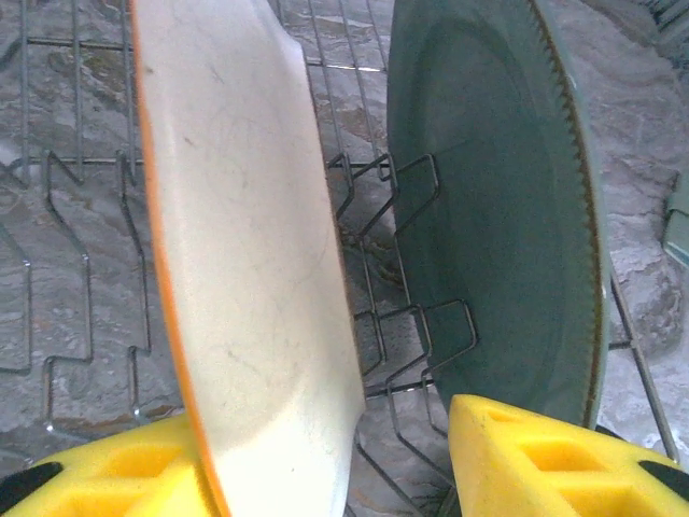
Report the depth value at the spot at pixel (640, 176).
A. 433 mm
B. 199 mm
A
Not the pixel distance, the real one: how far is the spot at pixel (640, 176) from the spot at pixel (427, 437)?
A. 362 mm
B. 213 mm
A
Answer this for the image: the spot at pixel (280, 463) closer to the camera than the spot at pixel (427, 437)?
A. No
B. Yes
B
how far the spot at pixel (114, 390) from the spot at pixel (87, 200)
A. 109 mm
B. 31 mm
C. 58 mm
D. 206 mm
A
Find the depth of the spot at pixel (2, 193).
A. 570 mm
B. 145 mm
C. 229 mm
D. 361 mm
C
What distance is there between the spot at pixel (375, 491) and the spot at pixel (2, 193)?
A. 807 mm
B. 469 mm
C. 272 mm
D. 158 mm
C
